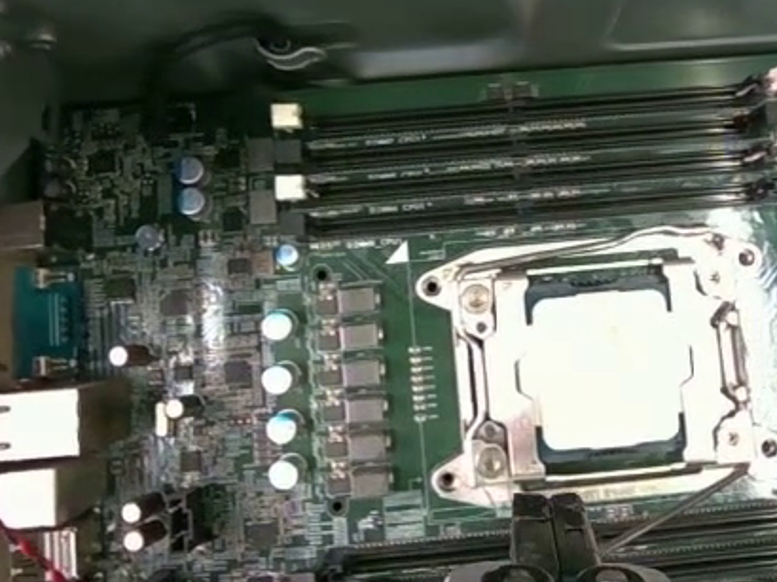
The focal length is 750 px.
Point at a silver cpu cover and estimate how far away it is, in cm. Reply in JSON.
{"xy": [599, 347], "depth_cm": 21.2}
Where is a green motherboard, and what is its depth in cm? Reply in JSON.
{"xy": [304, 258], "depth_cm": 22.0}
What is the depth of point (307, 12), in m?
0.18
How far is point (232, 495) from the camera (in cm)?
21.2
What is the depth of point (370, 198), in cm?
22.0
